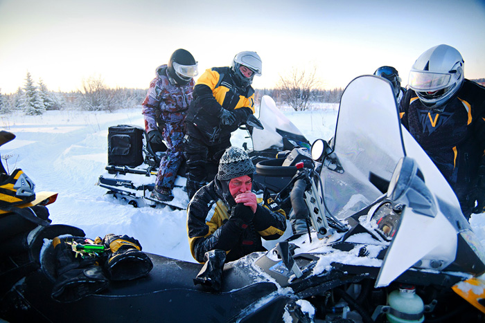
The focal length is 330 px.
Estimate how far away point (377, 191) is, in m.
1.34
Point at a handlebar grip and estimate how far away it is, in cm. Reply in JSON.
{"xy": [298, 200], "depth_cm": 142.1}
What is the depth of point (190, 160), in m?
2.93
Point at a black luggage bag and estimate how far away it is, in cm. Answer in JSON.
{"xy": [125, 145], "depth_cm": 324.4}
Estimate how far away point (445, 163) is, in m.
1.99
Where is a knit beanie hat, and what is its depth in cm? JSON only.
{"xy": [235, 164], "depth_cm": 163.1}
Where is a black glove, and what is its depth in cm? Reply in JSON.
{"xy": [75, 272], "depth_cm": 120.0}
